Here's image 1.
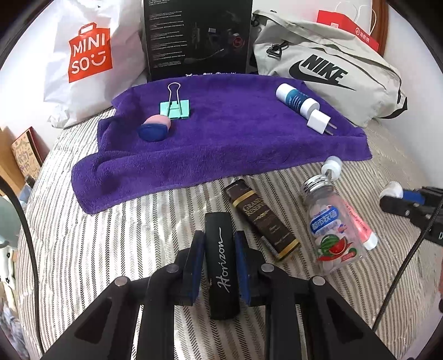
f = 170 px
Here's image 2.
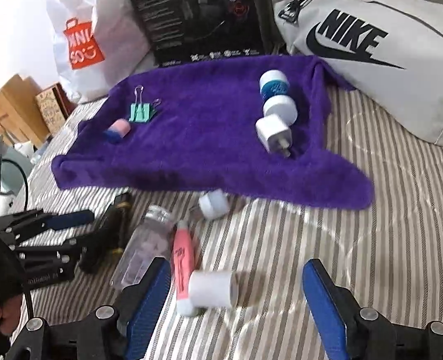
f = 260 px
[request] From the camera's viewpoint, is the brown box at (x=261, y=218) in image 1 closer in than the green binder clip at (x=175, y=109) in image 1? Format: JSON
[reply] {"estimate": true}
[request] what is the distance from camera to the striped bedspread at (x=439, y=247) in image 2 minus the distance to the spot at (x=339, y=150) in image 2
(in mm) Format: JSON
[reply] {"estimate_mm": -90}
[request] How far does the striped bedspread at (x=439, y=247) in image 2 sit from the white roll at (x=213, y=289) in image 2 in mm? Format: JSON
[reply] {"estimate_mm": 190}
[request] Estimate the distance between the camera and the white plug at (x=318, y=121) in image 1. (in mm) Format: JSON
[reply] {"estimate_mm": 200}
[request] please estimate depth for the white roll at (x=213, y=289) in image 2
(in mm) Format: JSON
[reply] {"estimate_mm": 165}
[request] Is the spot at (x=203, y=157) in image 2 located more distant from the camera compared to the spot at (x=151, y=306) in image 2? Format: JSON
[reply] {"estimate": true}
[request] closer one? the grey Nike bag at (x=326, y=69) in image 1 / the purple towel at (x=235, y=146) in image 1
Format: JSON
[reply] {"estimate": "purple towel"}
